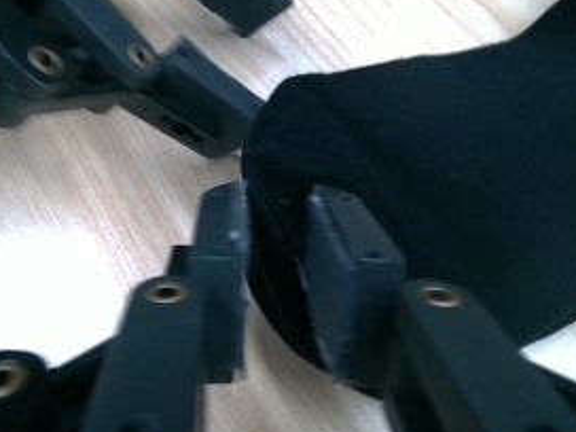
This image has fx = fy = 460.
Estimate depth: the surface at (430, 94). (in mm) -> 146 mm
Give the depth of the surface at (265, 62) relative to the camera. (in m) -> 0.158 m
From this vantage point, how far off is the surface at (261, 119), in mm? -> 101 mm
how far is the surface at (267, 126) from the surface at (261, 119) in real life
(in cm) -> 0.2 cm
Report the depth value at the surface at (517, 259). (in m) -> 0.112 m
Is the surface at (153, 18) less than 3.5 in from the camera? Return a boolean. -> False
